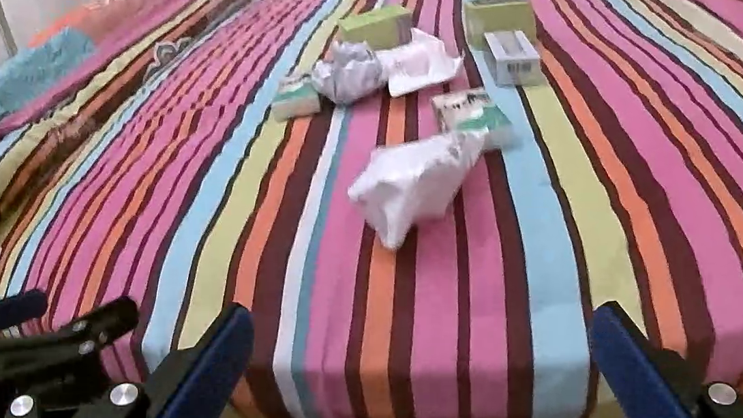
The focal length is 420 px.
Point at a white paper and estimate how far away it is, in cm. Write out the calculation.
Location: (419, 63)
Endpoints: (385, 70), (446, 49)
Apparent span = sqrt((446 - 385)**2 + (70 - 49)**2) = 65 px
True span ~ 6.9 cm
Distance from the camera = focal length * true span / apparent span = 420 * 6.9 / 65 = 44.6 cm
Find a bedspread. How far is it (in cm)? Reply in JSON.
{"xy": [673, 180], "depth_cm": 27.9}
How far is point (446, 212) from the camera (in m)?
0.285
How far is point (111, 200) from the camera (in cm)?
35.6
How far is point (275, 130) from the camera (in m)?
0.406
